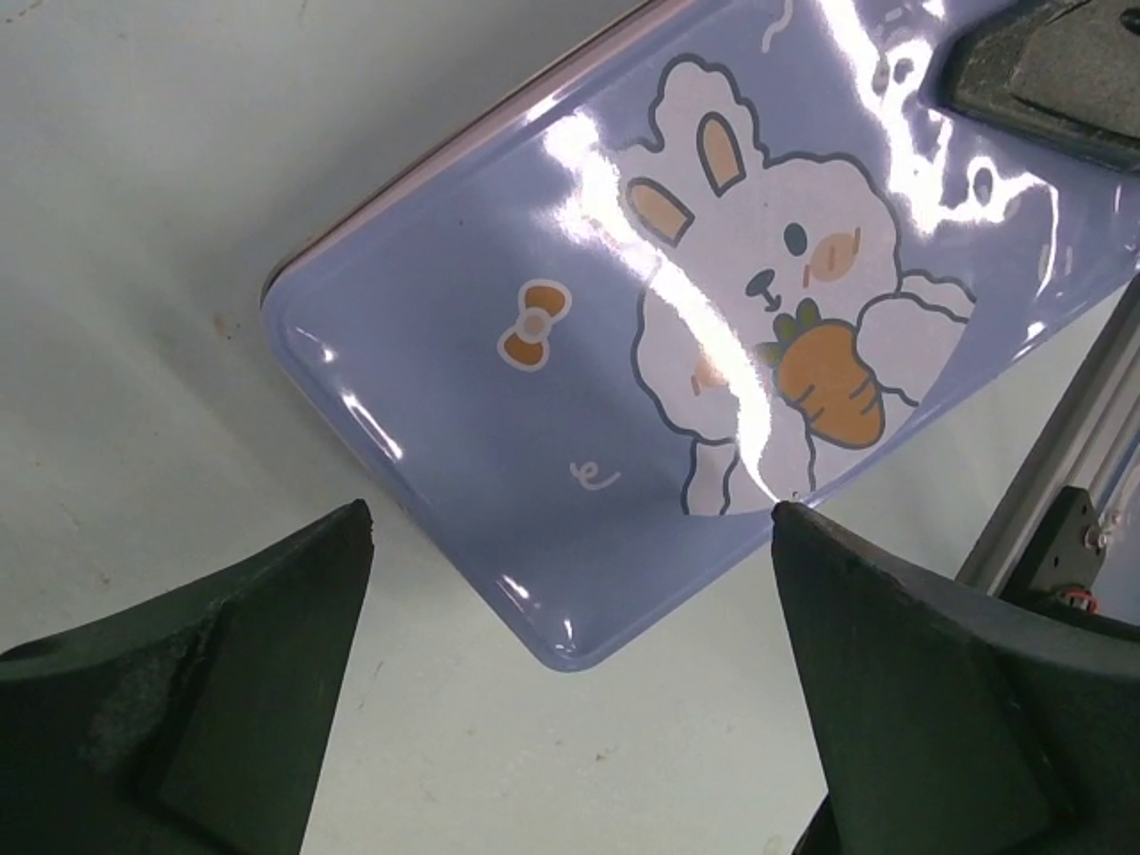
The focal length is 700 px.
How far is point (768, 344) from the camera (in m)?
0.16
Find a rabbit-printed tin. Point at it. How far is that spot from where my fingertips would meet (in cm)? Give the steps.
Where the fingertips would meet: pixel (567, 515), depth ≈ 14.9 cm
Rabbit-printed tin: pixel (718, 259), depth ≈ 14.7 cm
Forward = object depth - fingertip depth = 14.7 - 14.9 = -0.2 cm
Right of the fingertips ≈ 3.2 cm
Down from the fingertips ≈ -5.5 cm
Total distance = sqrt(forward^2 + right^2 + down^2) = sqrt((-0.2)^2 + 3.2^2 + (-5.5)^2) = 6.4 cm
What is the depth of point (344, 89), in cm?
17.4
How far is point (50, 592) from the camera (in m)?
0.15
